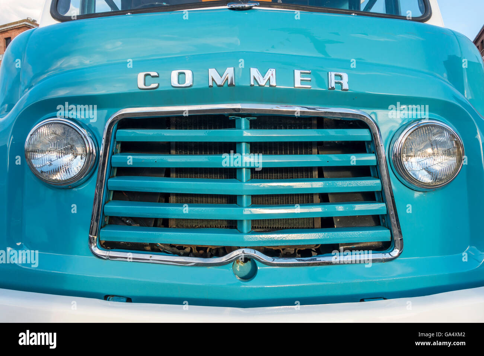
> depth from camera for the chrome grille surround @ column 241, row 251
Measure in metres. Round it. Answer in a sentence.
Its depth is about 1.15m.
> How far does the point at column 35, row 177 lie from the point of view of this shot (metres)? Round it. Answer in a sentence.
I'd say 1.19m.
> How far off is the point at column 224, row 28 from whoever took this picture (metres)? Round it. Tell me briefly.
Roughly 1.22m.
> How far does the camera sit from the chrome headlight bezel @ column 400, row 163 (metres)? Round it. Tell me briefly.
About 1.18m from the camera.
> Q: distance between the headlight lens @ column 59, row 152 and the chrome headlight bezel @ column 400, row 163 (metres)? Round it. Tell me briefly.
0.89m or so.
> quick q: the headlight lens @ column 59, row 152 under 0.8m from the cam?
no
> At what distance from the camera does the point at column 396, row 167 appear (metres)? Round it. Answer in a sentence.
It's 1.18m away.
